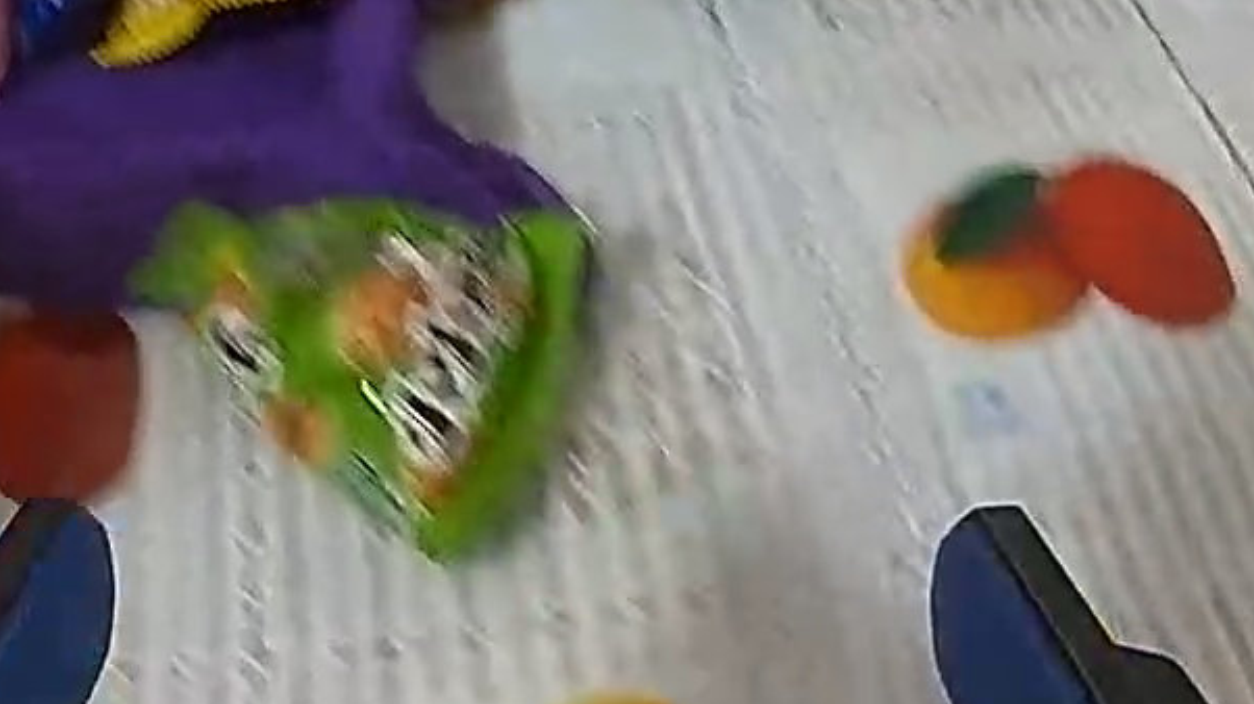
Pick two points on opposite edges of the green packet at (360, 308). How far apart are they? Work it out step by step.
Actual size ≈ 5.4 cm
Endpoints: (349, 491), (367, 200)
Size in the image = √((367 − 349)² + (491 − 200)²) = 292 px
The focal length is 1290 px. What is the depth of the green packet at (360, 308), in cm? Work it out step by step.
Depth = focal length × actual size ÷ size in the image = 1290 × 5.4 ÷ 292 = 23.9 cm
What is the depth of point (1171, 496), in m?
0.229
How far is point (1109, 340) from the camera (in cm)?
25.5
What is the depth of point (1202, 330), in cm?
25.5
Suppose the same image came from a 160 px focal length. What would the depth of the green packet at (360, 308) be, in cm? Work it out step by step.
Depth = focal length × actual size ÷ size in the image = 160 × 5.4 ÷ 292 = 3.0 cm
